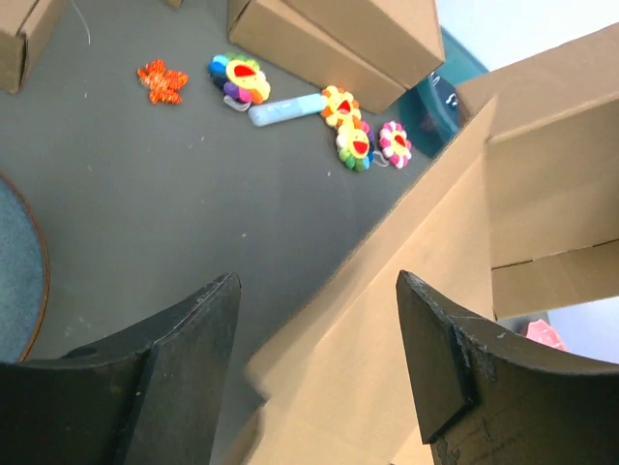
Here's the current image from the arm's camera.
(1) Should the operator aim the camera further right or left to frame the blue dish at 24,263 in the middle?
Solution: left
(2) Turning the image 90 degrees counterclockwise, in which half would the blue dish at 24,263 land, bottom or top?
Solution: bottom
